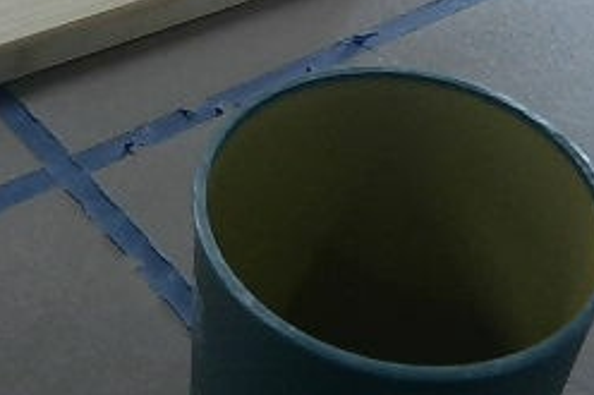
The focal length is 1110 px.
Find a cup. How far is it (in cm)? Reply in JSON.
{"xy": [405, 238], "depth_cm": 26.4}
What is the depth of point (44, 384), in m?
0.283
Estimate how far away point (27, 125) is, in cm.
36.0
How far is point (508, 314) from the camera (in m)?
0.253
